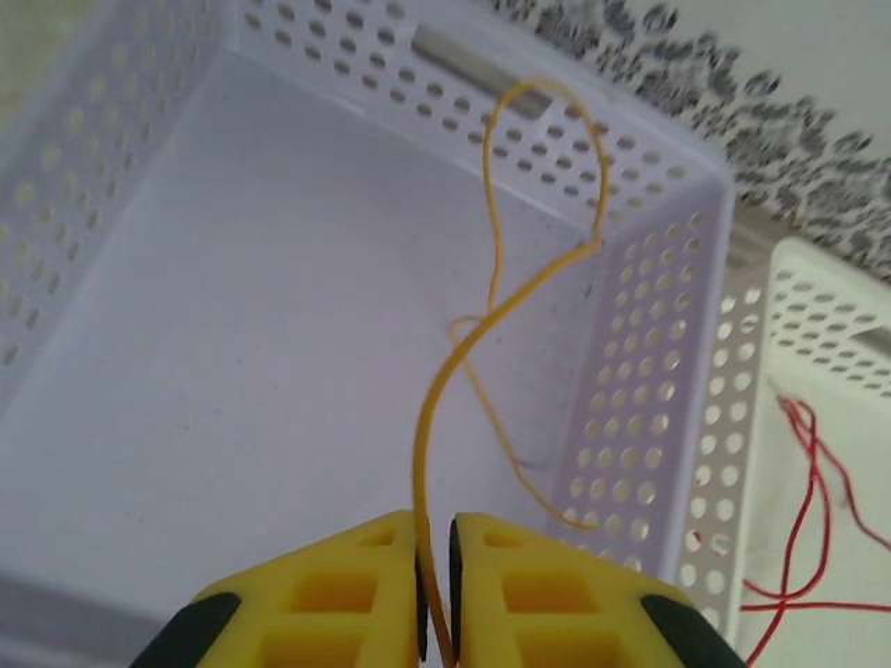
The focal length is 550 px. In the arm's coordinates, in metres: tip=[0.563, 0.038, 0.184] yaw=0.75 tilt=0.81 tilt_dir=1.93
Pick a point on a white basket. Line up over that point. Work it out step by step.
White basket: at (212, 416)
Where the gripper would land: (303, 510)
Gap right in the picture: about -0.042 m
Gap up in the picture: about 0.037 m
Picture right, in the arm's axes = (cos(yaw), sin(yaw)) = (cos(0.75), sin(0.75)) = (0.732, 0.682)
Picture up, in the arm's axes = (-sin(yaw), cos(yaw)) = (-0.682, 0.732)
Move = gap right * picture right + gap up * picture up = -0.042 * (0.732, 0.682) + 0.037 * (-0.682, 0.732) = (-0.056, -0.002) m
New position = tip + move = (0.563, 0.038) + (-0.056, -0.002) = (0.507, 0.036) m
Distance to move = sqrt((-0.056)^2 + (-0.002)^2) = 0.056 m
Lined up before moving (within 0.02 m)? 0.056 >= 0.02, so no
